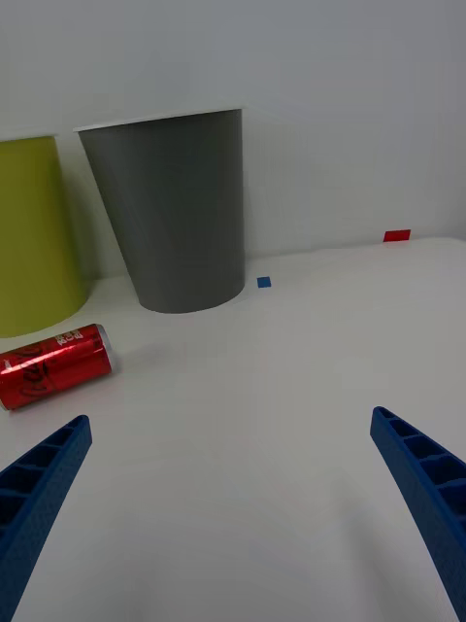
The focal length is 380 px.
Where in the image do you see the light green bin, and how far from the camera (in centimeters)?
(34, 237), 45.5 centimeters

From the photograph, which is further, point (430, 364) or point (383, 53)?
point (383, 53)

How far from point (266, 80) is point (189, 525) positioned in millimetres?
549

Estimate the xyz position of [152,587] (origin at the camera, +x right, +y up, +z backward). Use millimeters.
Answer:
(-43, -150, -205)

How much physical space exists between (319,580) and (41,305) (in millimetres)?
439

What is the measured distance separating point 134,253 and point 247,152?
0.799 feet

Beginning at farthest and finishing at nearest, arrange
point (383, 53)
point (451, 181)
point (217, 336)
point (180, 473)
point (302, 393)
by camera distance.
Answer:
point (451, 181)
point (383, 53)
point (217, 336)
point (302, 393)
point (180, 473)

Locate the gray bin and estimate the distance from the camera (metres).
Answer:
[175,214], 0.428 metres

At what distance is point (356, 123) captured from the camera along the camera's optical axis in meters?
0.563

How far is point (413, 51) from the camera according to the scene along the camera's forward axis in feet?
1.713

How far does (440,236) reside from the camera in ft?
2.144

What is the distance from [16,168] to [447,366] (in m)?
0.482

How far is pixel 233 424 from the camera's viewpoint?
308mm

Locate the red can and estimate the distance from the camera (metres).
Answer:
[52, 365], 0.347 metres

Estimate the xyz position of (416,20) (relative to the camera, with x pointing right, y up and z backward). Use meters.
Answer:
(0.248, 0.390, -0.507)

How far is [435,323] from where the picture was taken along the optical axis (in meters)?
0.406

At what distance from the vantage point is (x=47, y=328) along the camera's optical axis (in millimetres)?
502

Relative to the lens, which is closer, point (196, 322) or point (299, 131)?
point (196, 322)

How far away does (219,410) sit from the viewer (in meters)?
0.324

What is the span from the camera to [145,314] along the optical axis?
1.657ft
